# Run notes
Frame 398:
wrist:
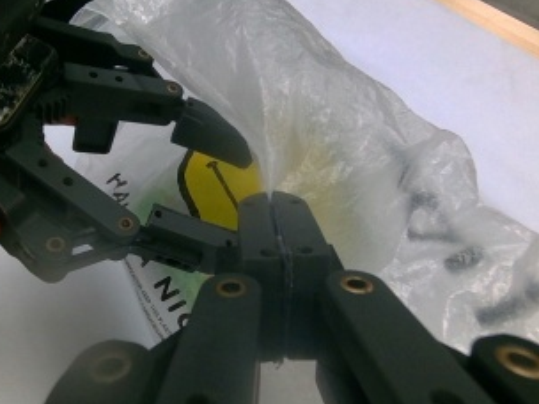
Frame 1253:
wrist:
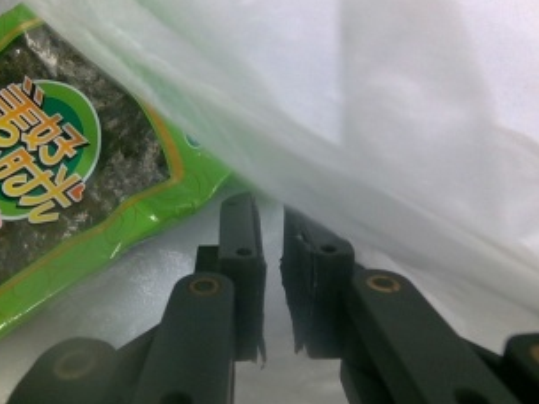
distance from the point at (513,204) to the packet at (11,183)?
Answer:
16.4 centimeters
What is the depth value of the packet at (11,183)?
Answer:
11.7 centimeters
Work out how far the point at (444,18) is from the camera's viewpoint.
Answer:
15.4 centimeters
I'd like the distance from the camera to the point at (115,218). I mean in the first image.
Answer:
13.0 centimeters
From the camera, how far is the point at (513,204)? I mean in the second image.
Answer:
13.4 centimeters
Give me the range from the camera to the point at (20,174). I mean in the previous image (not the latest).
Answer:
12.1 centimeters
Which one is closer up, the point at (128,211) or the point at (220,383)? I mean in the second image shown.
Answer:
the point at (220,383)
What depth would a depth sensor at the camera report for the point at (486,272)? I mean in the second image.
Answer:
10.6 centimeters
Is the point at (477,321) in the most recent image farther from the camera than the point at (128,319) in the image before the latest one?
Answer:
nope
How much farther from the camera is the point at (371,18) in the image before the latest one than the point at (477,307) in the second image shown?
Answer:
29.0 centimeters
